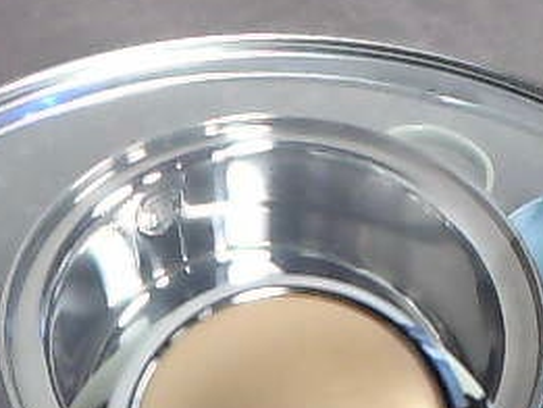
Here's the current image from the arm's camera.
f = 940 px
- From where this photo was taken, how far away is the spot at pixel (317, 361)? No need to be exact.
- around 11 centimetres
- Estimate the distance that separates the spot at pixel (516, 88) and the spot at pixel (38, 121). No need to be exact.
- around 10 centimetres
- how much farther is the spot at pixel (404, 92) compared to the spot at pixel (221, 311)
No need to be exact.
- around 9 centimetres
